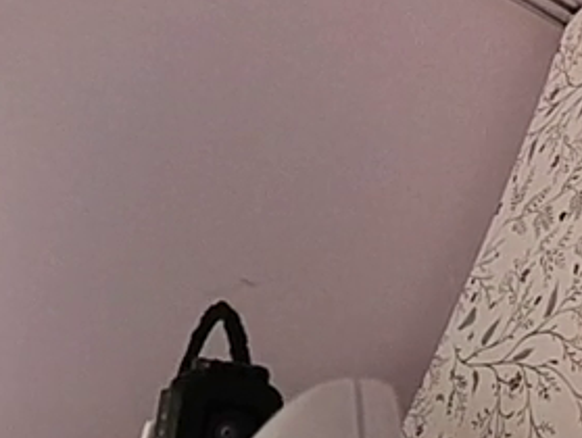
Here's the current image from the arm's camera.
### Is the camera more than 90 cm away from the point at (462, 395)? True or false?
false

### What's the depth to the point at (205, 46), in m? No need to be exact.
0.75

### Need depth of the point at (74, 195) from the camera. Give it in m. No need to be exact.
0.73

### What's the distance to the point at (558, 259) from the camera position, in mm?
536

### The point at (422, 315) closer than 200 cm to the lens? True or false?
true

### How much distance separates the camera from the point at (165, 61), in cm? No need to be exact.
74

